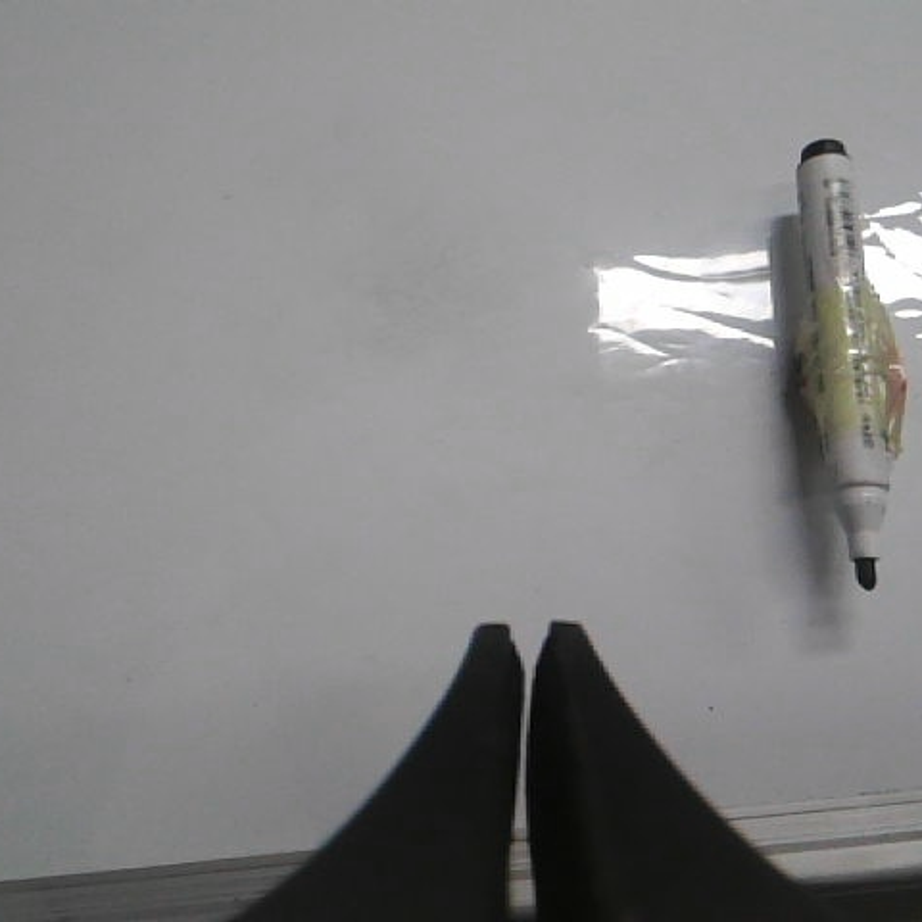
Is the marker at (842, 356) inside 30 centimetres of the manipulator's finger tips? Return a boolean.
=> true
